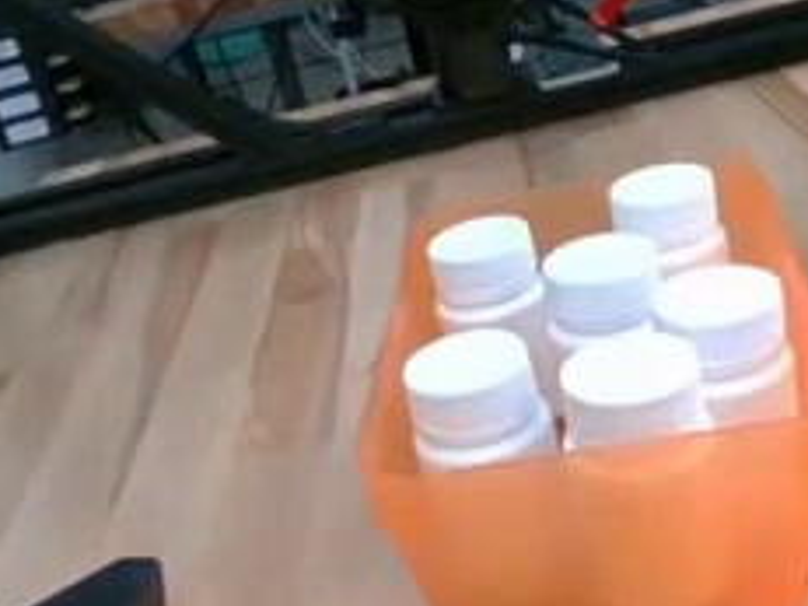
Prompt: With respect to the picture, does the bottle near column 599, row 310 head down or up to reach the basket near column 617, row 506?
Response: down

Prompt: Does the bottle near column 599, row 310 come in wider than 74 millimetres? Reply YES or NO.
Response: NO

